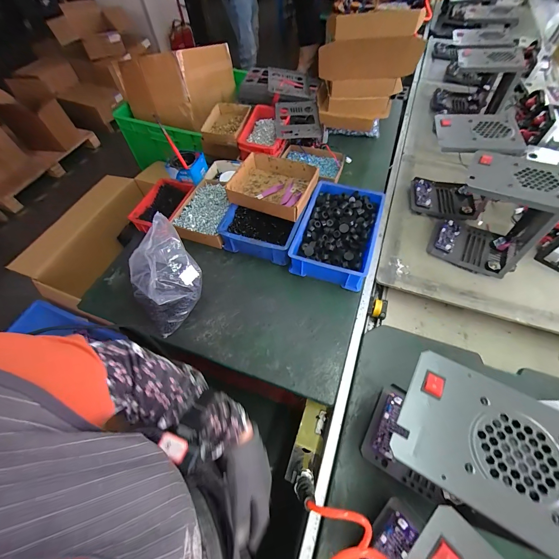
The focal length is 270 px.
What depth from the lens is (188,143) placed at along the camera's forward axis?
116.1 cm

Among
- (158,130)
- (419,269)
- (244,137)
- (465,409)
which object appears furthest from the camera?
(158,130)

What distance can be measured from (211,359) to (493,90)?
1457 millimetres

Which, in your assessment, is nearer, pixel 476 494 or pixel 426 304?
pixel 476 494

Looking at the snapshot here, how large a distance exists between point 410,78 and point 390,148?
663mm

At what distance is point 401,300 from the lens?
2.489 feet

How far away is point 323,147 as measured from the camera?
967 millimetres

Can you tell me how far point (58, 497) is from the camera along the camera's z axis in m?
0.175

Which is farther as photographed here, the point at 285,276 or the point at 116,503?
the point at 285,276

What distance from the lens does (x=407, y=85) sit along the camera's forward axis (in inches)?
53.41

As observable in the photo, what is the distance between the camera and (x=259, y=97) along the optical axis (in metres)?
1.019

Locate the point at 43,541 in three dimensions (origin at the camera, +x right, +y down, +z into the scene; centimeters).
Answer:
(-14.1, 15.7, 15.9)

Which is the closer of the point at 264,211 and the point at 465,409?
the point at 465,409

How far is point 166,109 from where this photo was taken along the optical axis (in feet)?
3.971

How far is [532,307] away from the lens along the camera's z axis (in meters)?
0.674

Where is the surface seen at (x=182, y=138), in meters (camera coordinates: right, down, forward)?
(-0.413, -0.602, 1.143)

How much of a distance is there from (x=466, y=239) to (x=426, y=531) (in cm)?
72.5

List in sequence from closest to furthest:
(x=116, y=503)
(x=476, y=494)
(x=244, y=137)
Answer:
(x=116, y=503)
(x=476, y=494)
(x=244, y=137)

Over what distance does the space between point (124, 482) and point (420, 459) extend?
31.2 centimetres

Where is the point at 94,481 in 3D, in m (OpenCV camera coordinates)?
(-0.136, 0.148, 0.196)

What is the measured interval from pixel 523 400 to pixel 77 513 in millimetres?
472

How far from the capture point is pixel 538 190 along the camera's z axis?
0.553m

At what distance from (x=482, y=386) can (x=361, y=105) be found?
39.08 inches
